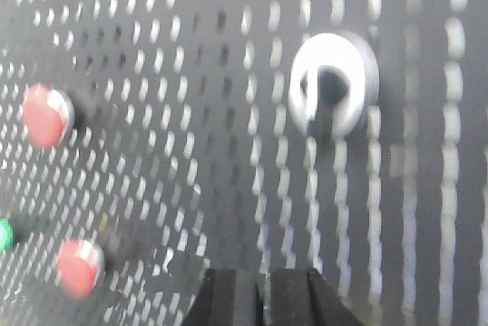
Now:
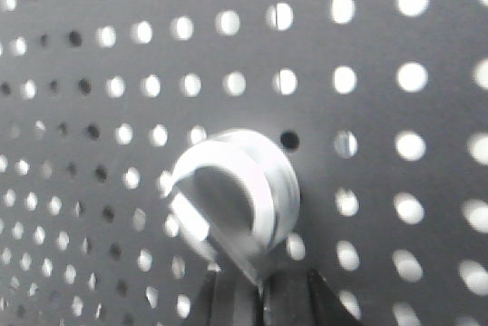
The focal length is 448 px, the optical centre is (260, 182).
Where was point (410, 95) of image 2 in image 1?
[458, 9]
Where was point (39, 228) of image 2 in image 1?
[167, 137]
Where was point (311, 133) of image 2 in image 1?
[386, 43]
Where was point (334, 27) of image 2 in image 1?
out of view
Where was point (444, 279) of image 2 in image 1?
[478, 141]
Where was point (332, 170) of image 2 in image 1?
[400, 69]
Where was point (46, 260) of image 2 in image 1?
[172, 160]
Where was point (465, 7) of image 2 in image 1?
out of view
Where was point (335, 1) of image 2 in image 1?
out of view
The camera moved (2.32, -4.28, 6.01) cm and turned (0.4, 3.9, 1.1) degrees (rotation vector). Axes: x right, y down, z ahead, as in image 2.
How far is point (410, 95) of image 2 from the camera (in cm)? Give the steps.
In image 1: (458, 9)
Lens distortion: small
Corrected for the turn = (458, 9) rotated by (-0.4, -3.9, -1.1) degrees = (419, 14)
Shift in y = 14 - 95 = -81 px
Pixels from centre = 14 - 182 = -168 px
Depth = (focal length * move down - pixels from centre * move ahead) / shift = (448 * (-4.28) - (-168) * 6.01) / (-81) = (-1917.44 - (-1009.68)) / (-81) = -907.76 / (-81) = 11.2 cm
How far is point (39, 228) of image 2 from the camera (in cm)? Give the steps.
In image 1: (167, 137)
Lens distortion: small
Corrected for the turn = (167, 137) rotated by (-0.4, -3.9, -1.1) degrees = (134, 142)
Shift in x = 134 - 39 = 95 px
Pixels from centre = 134 - 260 = -126 px
Depth = (focal length * move right - pixels from centre * move ahead) / shift = (448 * 2.32 - (-126) * 6.01) / 95 = (1039.36 - (-757.26)) / 95 = 1796.62 / 95 = 18.9 cm
